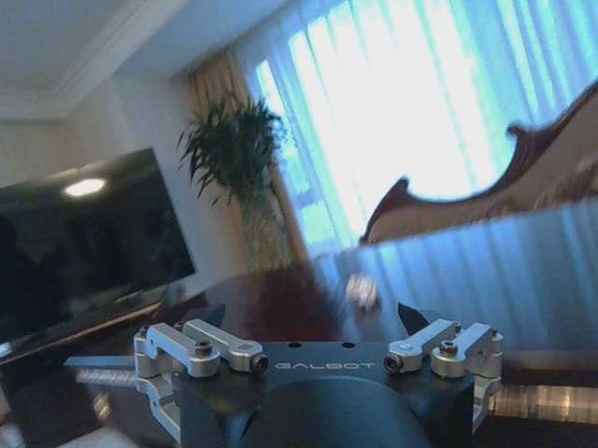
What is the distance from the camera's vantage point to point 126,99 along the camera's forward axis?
266.4 centimetres

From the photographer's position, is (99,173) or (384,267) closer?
(384,267)

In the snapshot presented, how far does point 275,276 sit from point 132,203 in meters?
1.957

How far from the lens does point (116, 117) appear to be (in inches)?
104.92

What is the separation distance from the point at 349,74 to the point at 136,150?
5.116ft

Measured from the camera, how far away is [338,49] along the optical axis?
2552 millimetres

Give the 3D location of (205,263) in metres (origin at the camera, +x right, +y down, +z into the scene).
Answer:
(-0.721, 0.301, 2.927)

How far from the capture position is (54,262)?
228.6 centimetres

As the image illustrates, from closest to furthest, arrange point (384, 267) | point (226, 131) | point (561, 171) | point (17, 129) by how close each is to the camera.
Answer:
point (384, 267) → point (561, 171) → point (226, 131) → point (17, 129)

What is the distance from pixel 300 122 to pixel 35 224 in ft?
6.352

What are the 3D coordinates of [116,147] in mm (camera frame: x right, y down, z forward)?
(-1353, -600, 2747)

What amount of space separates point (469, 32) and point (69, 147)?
3136mm

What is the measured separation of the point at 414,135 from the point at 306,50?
103.3 centimetres

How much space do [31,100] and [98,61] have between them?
735mm

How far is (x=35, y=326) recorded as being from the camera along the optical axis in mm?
2231

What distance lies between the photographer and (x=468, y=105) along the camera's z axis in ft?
7.232

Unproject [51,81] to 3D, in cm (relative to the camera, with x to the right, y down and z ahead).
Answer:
(-190.1, -113.0, 282.5)

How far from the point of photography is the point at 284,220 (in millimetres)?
2961

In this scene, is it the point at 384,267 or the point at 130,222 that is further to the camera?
the point at 130,222

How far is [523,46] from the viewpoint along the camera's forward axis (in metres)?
2.003

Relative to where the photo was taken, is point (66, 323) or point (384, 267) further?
point (66, 323)

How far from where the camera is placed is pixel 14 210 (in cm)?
222.9

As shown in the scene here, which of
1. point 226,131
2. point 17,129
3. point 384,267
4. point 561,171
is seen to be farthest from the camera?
point 17,129
